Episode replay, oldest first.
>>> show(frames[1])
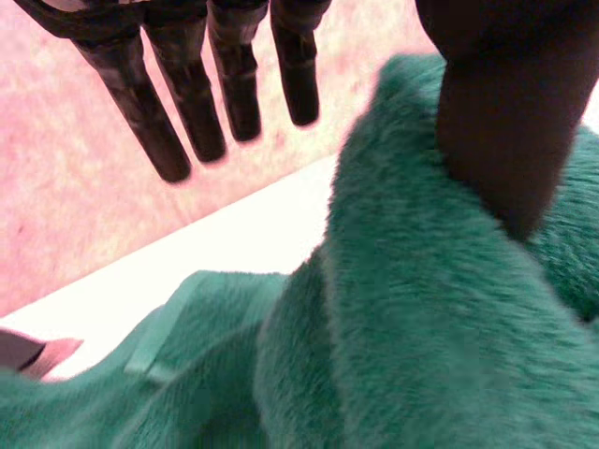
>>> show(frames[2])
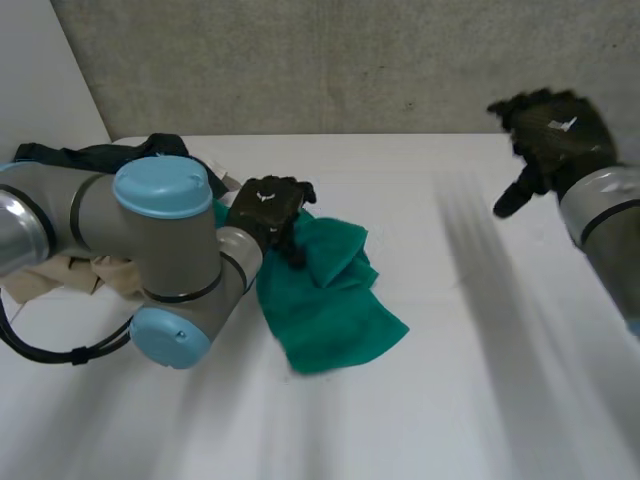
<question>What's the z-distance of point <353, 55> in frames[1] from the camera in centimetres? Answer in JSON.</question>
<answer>{"result_cm": 72.6}</answer>
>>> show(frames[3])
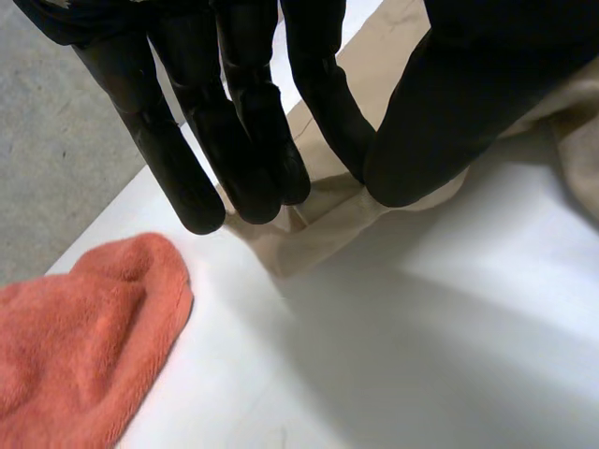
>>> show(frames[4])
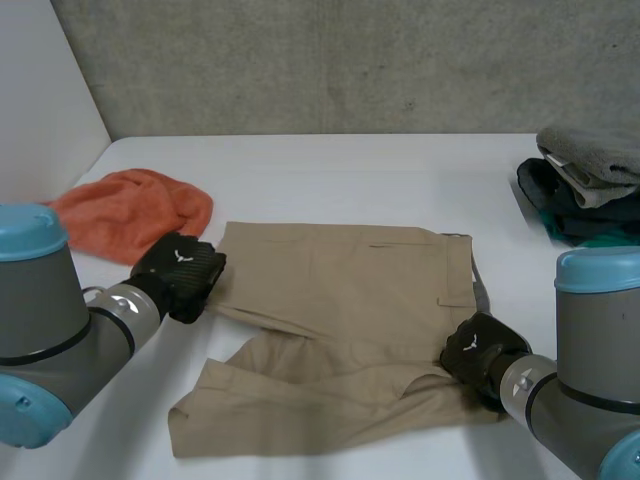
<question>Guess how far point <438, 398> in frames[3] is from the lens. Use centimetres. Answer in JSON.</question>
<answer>{"result_cm": 14.4}</answer>
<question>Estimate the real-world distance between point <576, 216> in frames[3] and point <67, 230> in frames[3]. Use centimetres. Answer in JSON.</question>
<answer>{"result_cm": 66.5}</answer>
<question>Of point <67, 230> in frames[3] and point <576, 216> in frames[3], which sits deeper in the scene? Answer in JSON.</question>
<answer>{"result": "point <67, 230> in frames[3]"}</answer>
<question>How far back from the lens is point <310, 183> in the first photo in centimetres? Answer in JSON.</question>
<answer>{"result_cm": 58.9}</answer>
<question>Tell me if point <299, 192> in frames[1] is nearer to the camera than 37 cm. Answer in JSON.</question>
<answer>{"result": false}</answer>
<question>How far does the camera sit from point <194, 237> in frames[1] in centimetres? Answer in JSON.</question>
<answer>{"result_cm": 54.1}</answer>
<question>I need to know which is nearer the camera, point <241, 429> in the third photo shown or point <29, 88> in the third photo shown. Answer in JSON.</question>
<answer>{"result": "point <241, 429> in the third photo shown"}</answer>
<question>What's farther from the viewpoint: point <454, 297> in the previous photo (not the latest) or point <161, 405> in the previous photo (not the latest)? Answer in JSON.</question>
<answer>{"result": "point <161, 405> in the previous photo (not the latest)"}</answer>
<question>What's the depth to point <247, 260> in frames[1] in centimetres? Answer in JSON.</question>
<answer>{"result_cm": 39.0}</answer>
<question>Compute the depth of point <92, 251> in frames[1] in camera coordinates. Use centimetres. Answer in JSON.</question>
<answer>{"result_cm": 55.0}</answer>
